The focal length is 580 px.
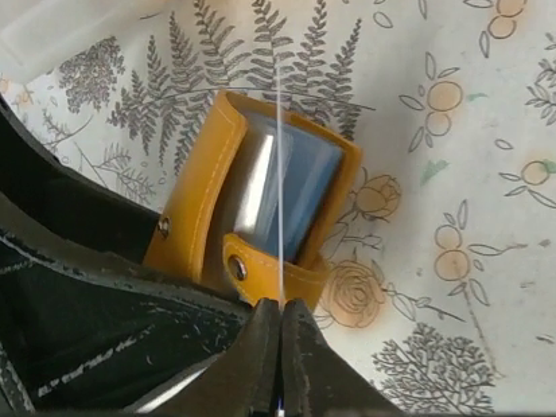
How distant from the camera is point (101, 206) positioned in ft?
0.791

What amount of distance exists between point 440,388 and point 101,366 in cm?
11.8

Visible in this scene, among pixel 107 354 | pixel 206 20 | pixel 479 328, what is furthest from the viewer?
pixel 206 20

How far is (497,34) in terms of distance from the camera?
20.2 cm

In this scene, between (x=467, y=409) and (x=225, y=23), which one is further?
(x=225, y=23)

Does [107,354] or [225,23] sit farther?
[225,23]

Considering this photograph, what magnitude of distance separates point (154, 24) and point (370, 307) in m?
0.186

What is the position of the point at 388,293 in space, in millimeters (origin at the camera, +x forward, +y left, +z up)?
(220, -42, -33)

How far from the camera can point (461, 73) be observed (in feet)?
0.685

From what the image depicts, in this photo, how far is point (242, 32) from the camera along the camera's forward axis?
271 millimetres

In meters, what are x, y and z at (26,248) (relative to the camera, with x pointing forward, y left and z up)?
(0.156, 0.068, -0.011)

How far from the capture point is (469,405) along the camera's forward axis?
7.86 inches

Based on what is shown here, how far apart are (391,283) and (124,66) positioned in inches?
7.57

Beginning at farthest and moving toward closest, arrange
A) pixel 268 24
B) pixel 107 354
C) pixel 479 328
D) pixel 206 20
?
1. pixel 206 20
2. pixel 268 24
3. pixel 479 328
4. pixel 107 354

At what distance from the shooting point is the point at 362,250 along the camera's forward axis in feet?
0.747

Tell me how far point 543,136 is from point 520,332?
6.5 cm

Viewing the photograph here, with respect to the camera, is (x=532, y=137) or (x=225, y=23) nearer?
(x=532, y=137)

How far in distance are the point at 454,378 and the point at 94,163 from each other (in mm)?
227

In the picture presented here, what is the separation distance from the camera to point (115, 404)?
0.185 meters

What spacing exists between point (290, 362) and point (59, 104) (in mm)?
303

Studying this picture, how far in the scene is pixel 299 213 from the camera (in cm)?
18.6

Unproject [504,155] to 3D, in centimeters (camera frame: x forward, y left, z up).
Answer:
(19.8, -7.7, 1.8)

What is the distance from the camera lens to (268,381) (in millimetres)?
90
